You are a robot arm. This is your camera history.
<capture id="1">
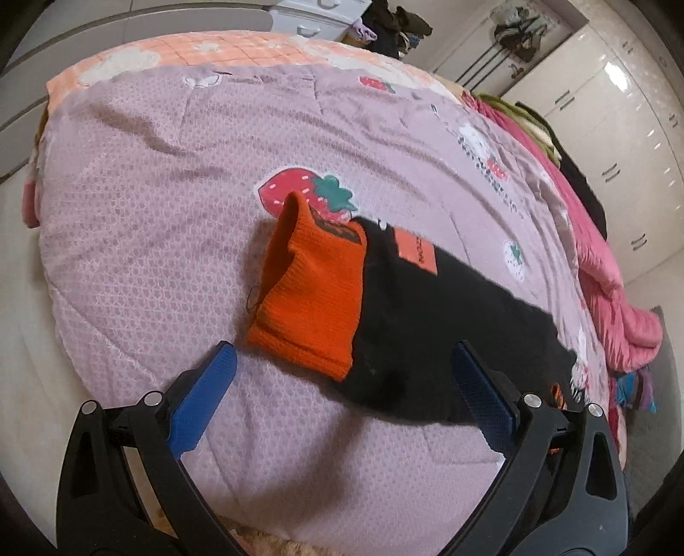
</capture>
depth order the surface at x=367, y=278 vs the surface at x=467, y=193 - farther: surface at x=467, y=193
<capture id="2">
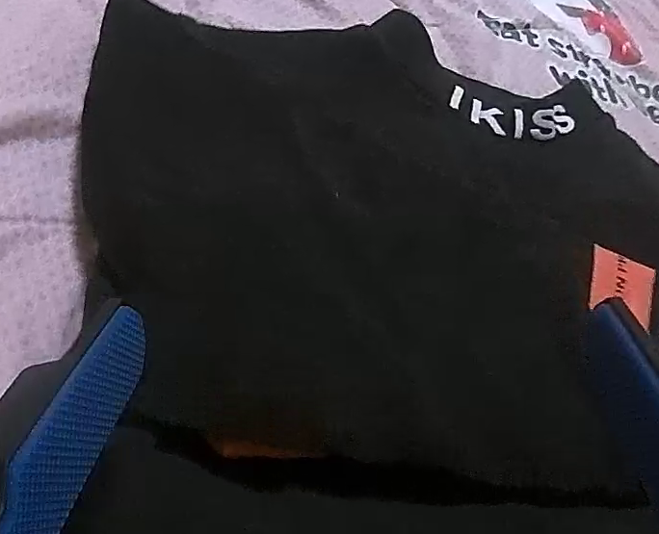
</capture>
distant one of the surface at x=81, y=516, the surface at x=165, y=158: surface at x=165, y=158
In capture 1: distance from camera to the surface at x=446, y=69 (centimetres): 232.3
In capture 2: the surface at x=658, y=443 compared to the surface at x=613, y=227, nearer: surface at x=658, y=443
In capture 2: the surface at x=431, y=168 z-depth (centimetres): 26.5
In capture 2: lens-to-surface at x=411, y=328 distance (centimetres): 21.2
